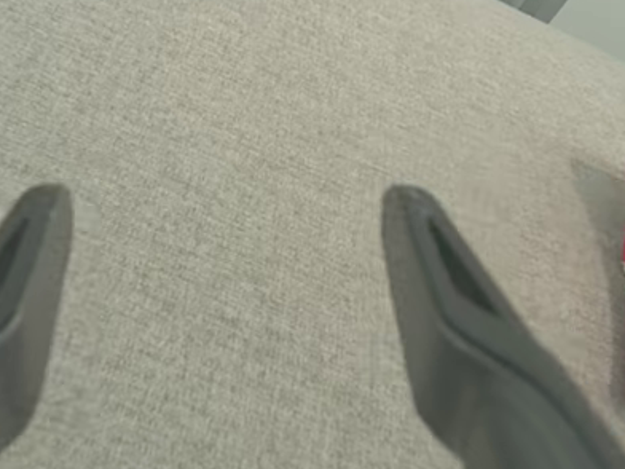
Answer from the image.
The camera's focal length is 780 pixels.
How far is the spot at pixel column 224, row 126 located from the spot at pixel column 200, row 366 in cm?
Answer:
roughly 8.4cm
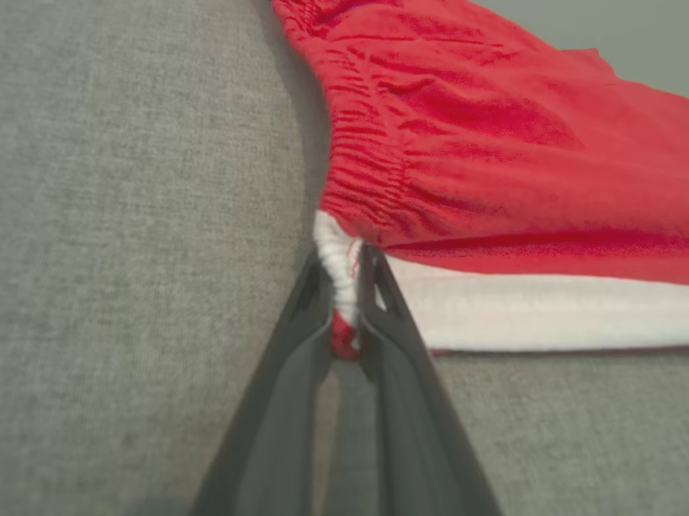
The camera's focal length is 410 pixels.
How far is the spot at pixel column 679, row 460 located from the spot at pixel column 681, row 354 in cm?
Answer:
roughly 3.4cm
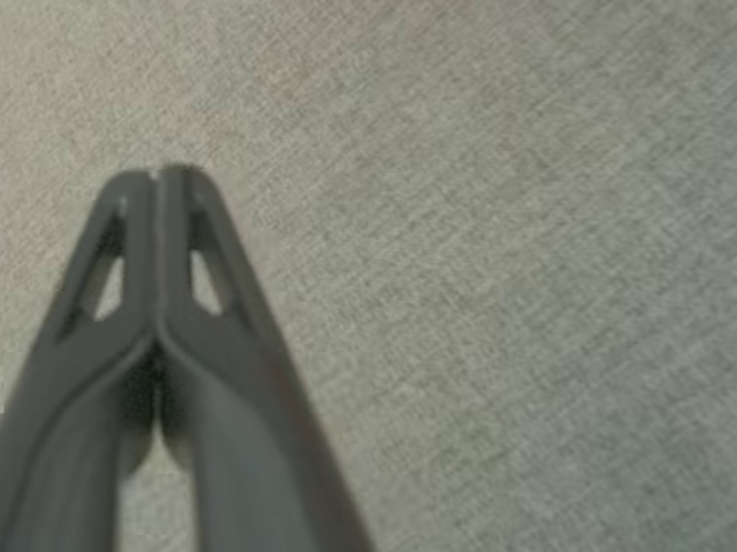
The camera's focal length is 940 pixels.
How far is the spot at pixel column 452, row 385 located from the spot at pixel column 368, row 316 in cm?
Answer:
roughly 2.1cm
